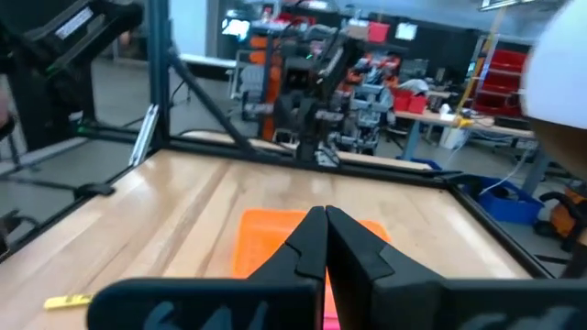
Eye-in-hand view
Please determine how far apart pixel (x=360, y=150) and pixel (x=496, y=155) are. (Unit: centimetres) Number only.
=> 249
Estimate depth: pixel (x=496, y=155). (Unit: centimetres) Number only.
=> 373
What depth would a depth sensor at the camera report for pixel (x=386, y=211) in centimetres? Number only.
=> 59
